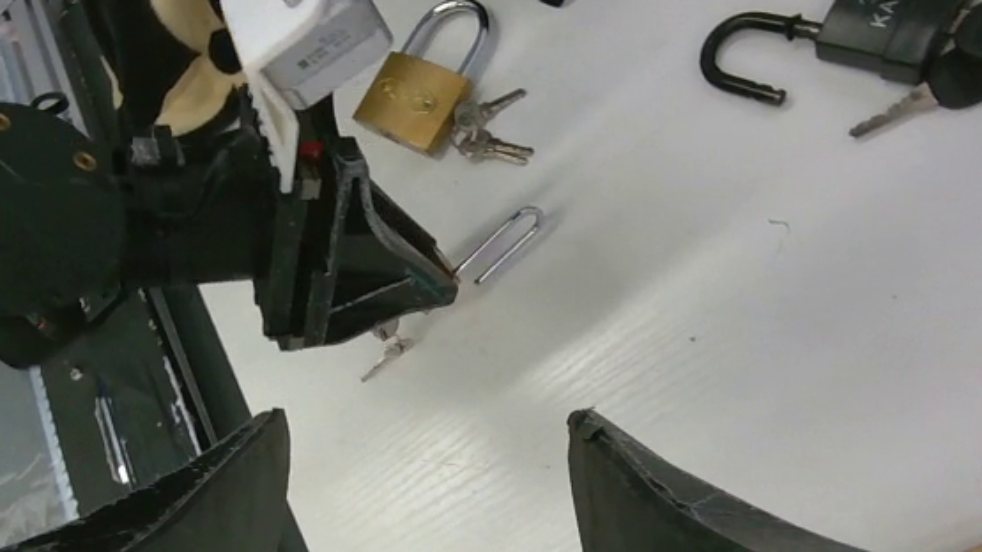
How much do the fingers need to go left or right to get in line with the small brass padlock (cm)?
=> left: 1.0
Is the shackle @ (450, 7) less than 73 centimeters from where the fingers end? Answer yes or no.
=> Yes
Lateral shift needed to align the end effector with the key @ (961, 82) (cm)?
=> right: 23.1
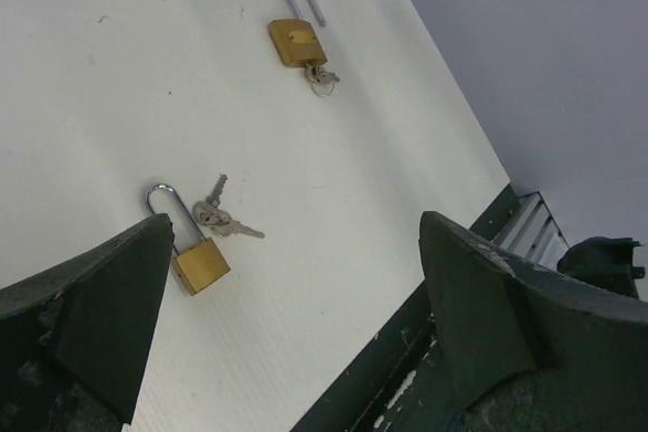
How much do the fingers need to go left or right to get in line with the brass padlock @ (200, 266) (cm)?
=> left: 6.0
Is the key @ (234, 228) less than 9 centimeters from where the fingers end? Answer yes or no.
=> No
